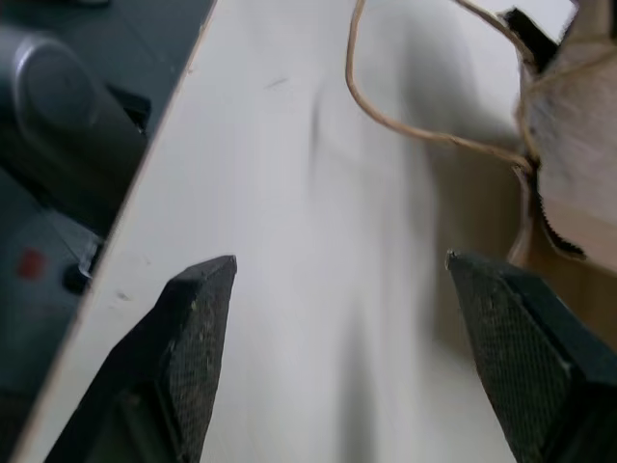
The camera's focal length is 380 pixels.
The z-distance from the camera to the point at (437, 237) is 8 in.
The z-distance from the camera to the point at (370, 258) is 7 in.
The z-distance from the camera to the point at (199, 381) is 3 in.
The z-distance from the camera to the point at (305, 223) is 6 in.
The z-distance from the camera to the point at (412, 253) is 7 in.
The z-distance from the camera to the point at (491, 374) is 3 in.
